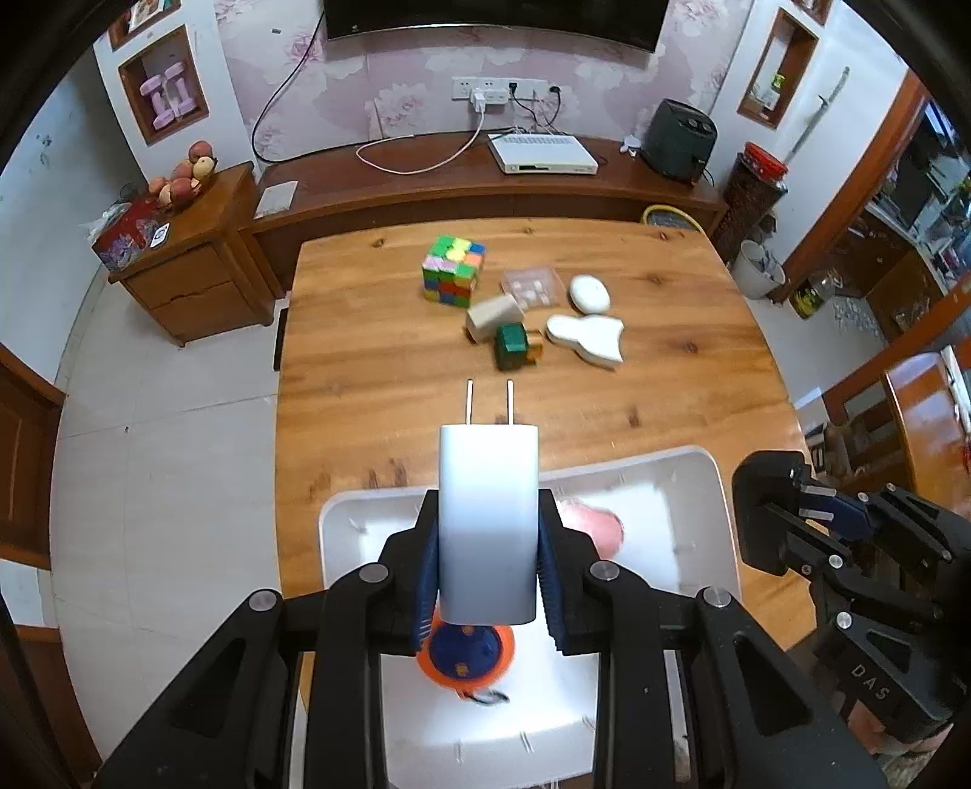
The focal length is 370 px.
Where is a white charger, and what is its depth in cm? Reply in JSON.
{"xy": [487, 464], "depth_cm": 9.4}
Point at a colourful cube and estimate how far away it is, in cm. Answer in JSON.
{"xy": [453, 264], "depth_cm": 36.5}
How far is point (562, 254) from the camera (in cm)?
45.8
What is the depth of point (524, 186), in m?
0.97
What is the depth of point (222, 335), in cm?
111.6
